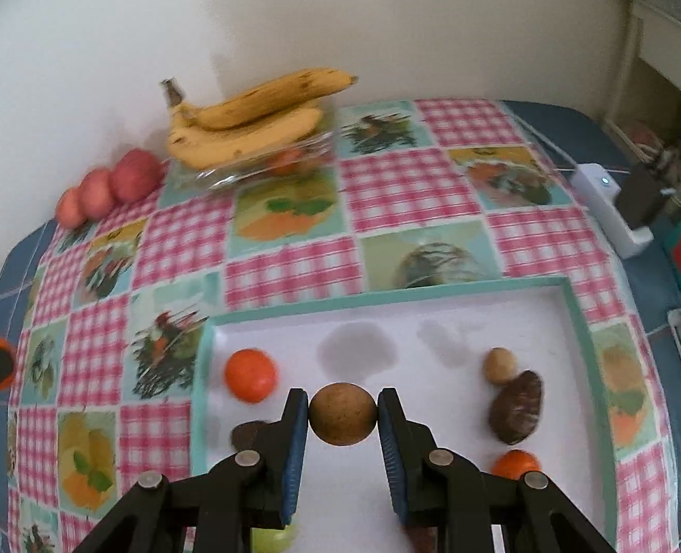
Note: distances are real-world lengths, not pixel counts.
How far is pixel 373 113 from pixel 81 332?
46.5 centimetres

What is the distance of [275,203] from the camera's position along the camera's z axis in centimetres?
32.5

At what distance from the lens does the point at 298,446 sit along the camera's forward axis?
86 mm

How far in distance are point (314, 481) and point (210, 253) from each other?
0.23 meters

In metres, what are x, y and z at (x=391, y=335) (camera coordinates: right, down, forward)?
(0.038, 0.044, 0.233)

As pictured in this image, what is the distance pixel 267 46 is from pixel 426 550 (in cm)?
52.7

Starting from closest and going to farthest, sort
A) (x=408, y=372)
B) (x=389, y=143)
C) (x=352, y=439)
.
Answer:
(x=352, y=439), (x=408, y=372), (x=389, y=143)

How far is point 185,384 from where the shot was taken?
23.8 centimetres

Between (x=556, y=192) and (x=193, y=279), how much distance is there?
0.39m

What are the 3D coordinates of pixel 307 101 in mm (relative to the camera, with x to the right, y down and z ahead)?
(-36, -196, 316)

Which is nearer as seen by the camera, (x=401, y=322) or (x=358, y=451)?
(x=358, y=451)

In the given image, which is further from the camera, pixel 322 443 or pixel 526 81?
pixel 526 81

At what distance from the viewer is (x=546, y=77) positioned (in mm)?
362

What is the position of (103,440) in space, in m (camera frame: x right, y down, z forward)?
(-0.232, 0.150, 0.216)

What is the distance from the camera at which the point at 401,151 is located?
0.35 m

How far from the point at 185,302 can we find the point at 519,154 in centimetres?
40.8

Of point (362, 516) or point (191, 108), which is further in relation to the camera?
point (191, 108)

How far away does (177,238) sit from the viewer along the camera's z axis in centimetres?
32.3

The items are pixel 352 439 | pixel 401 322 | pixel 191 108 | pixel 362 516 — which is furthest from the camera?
pixel 191 108

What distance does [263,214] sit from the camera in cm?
31.6

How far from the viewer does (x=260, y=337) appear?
0.25 metres

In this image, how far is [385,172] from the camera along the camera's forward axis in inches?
12.87

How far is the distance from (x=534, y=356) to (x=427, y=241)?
0.13 m
